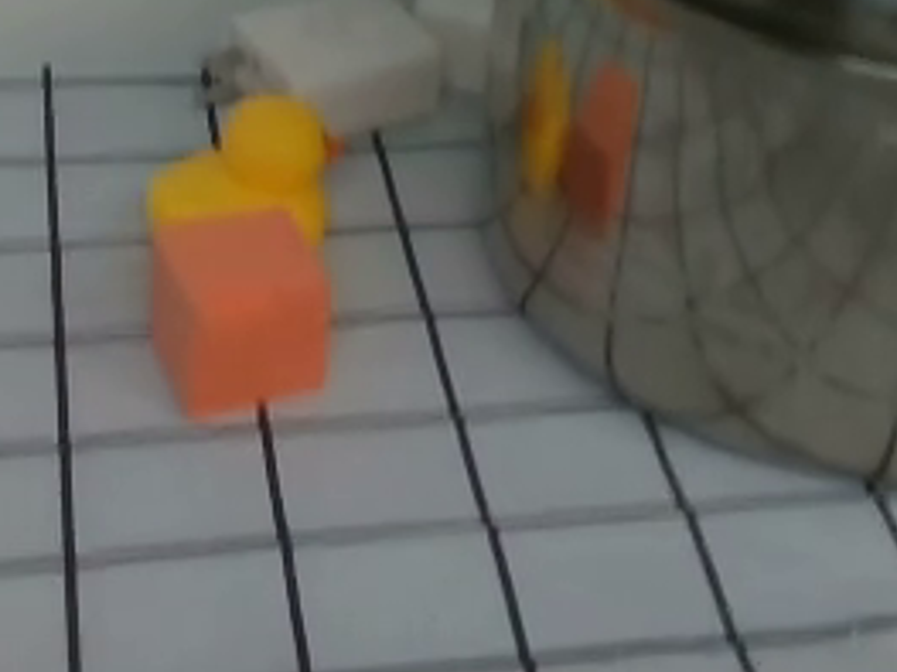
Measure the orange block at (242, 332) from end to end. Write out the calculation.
Actual span ≈ 4.8 cm
Edges: (228, 215), (252, 404)
Span in the image = √((252 − 228)² + (404 − 215)²) = 191 px
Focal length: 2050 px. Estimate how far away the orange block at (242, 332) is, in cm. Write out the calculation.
Distance = focal length × actual span ÷ span in the image = 2050 × 4.8 ÷ 191 = 51.5 cm
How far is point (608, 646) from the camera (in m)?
0.455
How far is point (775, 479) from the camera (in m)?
0.509
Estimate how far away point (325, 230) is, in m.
0.573
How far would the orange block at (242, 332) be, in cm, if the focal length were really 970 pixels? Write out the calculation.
Distance = focal length × actual span ÷ span in the image = 970 × 4.8 ÷ 191 = 24.4 cm
